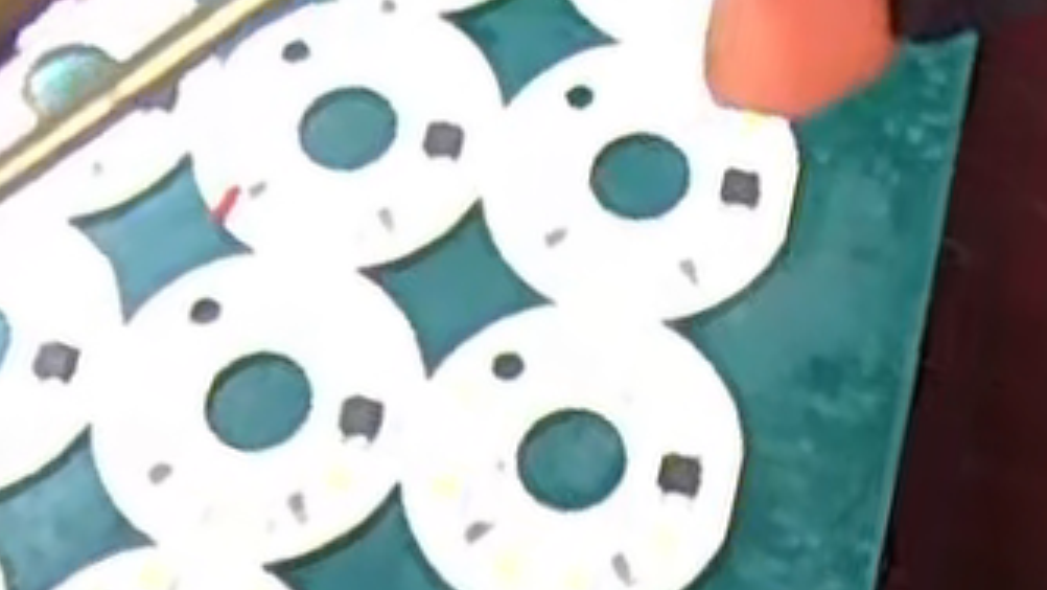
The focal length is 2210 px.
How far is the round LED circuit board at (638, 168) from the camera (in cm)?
22.1
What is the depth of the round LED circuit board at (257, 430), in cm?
21.0
